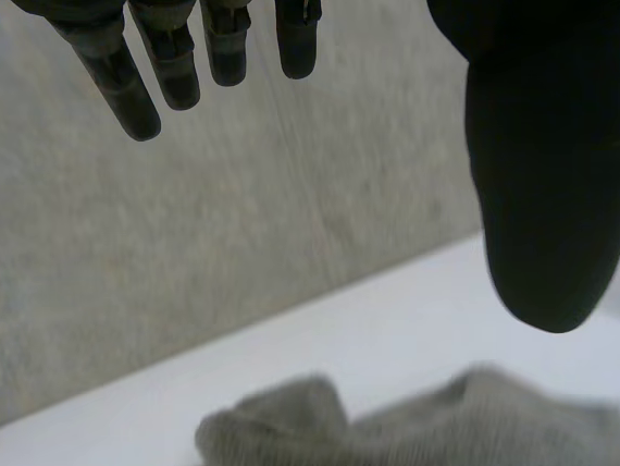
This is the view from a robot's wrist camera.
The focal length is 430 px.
Of point <356, 185> and point <103, 409>, the one with the larger depth is point <356, 185>.
Depth-wise, of point <56, 377> and point <413, 215>, the nearer is point <56, 377>.
In the real scene, point <262, 250> and point <356, 185> are separated by 7.3 inches, point to point.
Point <69, 146> lies at roughly 22.5 inches from the camera.
